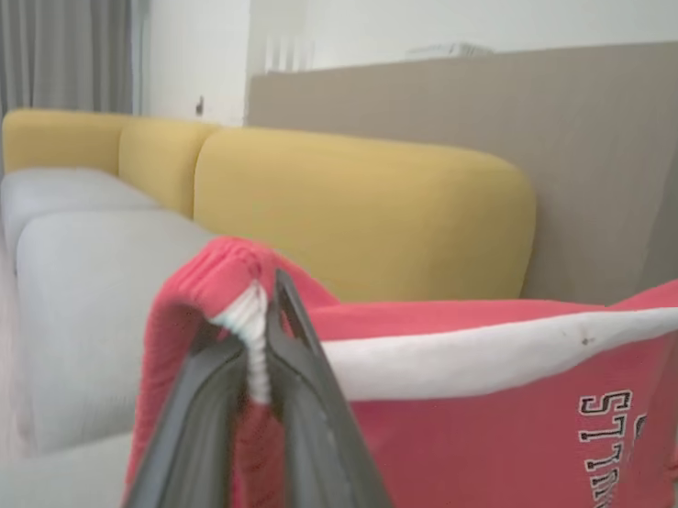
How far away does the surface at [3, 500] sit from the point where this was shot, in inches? 13.3in
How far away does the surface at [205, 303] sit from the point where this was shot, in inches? 3.3in
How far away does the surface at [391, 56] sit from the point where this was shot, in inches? 62.9in
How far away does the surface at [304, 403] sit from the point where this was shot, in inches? 2.7in
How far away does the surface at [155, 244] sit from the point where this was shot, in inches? 43.7in
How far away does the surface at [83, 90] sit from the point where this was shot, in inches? 120.2in
